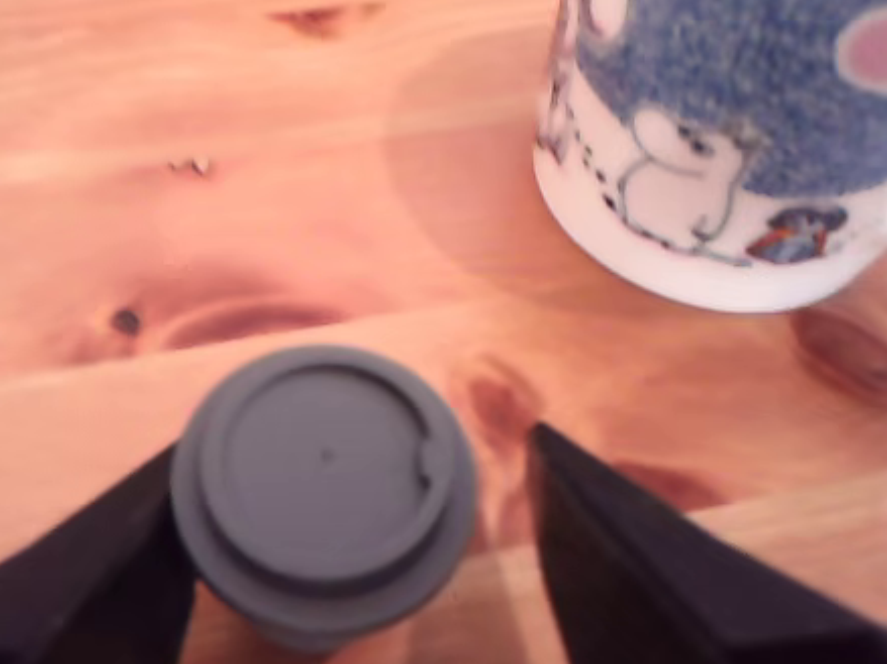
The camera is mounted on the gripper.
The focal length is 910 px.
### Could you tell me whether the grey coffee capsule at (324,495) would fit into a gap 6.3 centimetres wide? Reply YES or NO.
YES

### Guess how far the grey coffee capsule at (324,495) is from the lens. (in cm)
10 centimetres

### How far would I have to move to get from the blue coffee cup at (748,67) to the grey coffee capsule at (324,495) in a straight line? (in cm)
8 centimetres

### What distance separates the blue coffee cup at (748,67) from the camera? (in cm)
13 centimetres

